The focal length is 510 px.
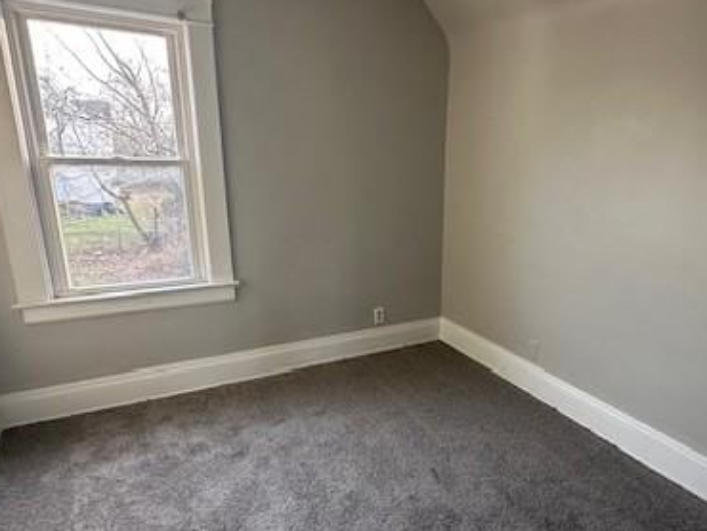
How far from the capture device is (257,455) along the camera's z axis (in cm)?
243

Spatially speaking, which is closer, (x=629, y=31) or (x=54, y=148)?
(x=629, y=31)

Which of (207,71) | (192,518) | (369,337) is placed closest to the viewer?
(192,518)

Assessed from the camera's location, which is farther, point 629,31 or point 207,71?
point 207,71

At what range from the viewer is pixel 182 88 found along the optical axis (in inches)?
113

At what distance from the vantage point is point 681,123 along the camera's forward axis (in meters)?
1.96

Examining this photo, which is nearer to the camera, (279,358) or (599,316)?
(599,316)

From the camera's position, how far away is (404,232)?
11.5 feet

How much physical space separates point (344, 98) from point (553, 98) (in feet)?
4.05

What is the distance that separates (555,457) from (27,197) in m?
2.75

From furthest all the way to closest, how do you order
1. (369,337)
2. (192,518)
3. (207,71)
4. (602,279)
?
(369,337), (207,71), (602,279), (192,518)

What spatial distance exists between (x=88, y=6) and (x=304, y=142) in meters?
1.13

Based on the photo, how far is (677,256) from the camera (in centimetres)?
201

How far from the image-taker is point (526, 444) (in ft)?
7.79

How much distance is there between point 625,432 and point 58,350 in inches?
114

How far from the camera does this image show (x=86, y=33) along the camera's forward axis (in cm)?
271

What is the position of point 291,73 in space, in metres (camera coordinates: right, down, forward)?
(-0.31, -1.07, 3.03)

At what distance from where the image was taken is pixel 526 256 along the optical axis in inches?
114

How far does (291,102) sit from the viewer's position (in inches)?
120

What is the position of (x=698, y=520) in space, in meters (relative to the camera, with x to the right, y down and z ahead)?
(1.39, 1.03, 1.77)

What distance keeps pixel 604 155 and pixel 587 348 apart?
39.2 inches

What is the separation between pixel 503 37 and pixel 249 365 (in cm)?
248

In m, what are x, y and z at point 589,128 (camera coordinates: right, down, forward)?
(1.19, -0.68, 2.41)
